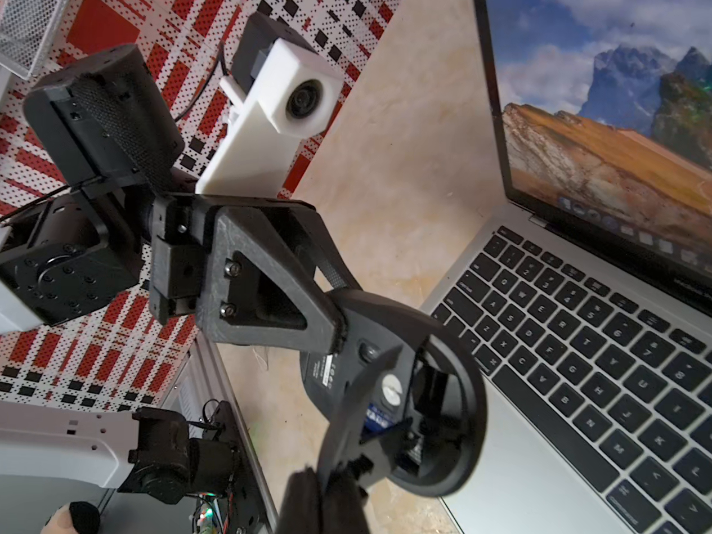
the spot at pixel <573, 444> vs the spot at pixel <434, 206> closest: the spot at pixel <573, 444>
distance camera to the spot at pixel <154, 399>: 748 mm
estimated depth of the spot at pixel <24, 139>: 495 mm
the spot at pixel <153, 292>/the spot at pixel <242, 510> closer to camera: the spot at pixel <153, 292>
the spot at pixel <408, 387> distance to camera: 129 mm
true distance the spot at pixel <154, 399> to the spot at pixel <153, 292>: 695 mm
